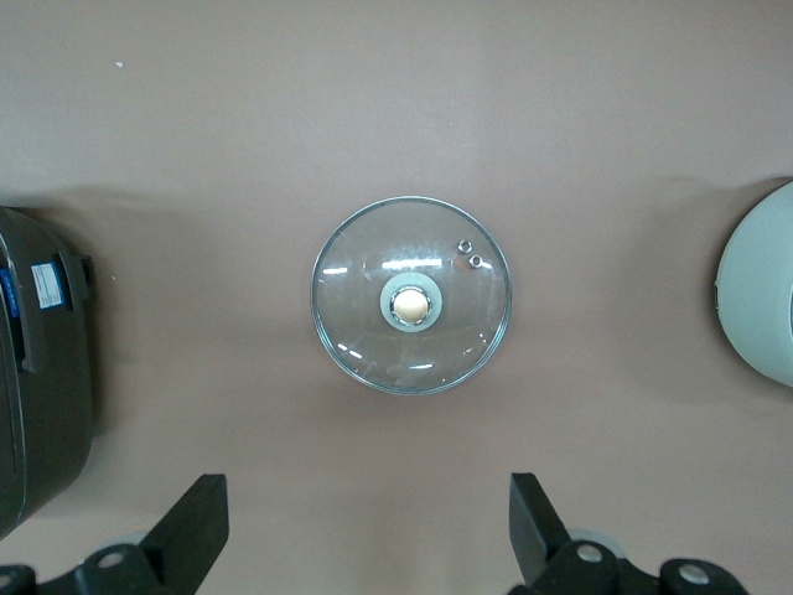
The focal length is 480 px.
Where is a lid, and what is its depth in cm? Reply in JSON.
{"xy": [411, 290], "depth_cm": 51.8}
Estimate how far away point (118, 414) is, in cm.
61.4
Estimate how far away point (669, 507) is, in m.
0.616
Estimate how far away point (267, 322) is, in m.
0.588
